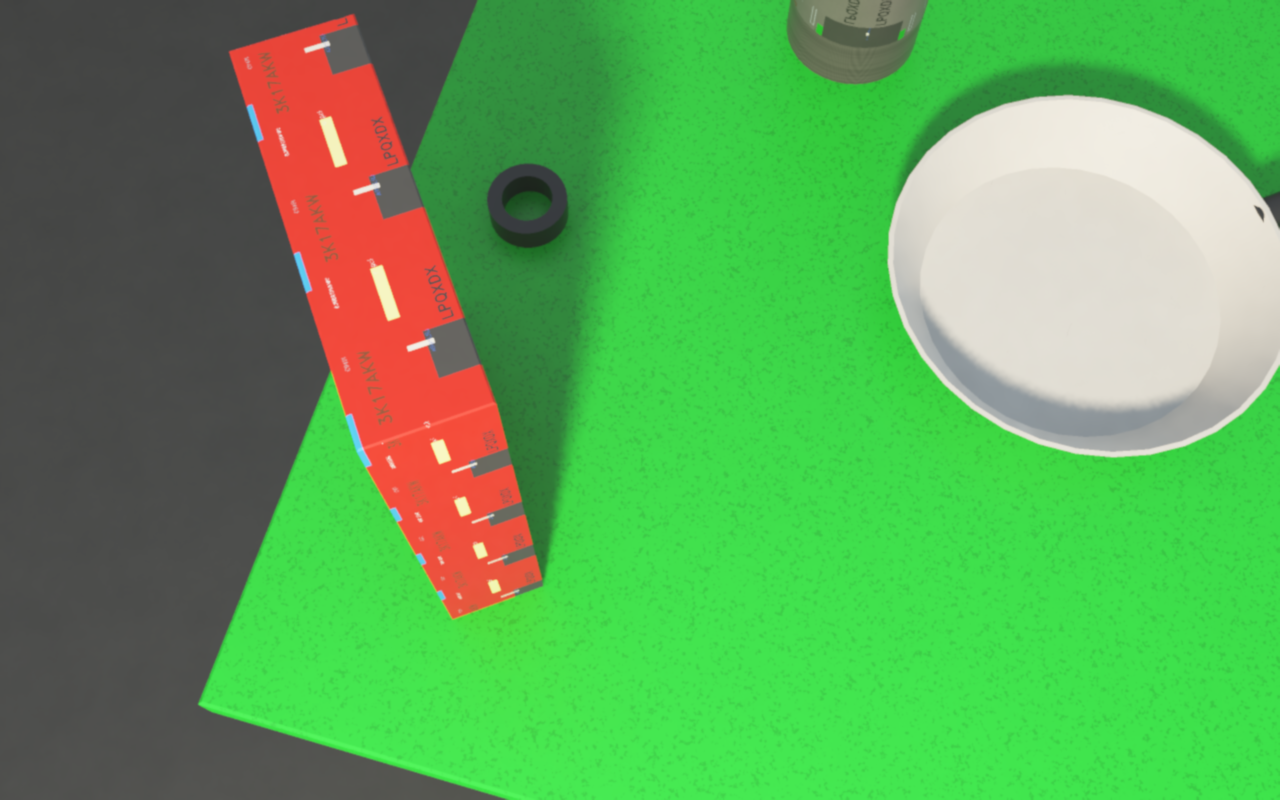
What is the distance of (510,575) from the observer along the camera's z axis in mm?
735

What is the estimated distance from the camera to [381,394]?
1.693 ft

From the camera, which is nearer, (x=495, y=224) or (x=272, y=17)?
(x=495, y=224)

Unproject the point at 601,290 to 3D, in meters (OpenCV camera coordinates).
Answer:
(-0.024, -0.069, 0.851)

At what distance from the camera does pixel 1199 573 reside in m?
0.785

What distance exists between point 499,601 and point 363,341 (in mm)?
288

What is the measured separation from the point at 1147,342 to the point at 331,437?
1.641 feet

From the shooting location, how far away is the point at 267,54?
0.573 metres

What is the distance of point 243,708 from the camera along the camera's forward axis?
0.755 metres

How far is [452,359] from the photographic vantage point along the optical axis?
0.521m

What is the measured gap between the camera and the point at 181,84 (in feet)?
6.389

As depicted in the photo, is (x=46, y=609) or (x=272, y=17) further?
(x=272, y=17)

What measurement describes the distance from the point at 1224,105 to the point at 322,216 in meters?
0.640

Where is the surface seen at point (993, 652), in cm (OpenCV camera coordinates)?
(20.0, 14.3, 76.8)

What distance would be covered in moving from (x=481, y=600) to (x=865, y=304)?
0.984 feet

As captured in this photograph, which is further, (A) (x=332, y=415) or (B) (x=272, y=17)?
(B) (x=272, y=17)

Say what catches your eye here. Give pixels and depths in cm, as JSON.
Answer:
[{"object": "pan", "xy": [1089, 275], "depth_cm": 85.2}]

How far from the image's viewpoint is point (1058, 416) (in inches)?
32.15
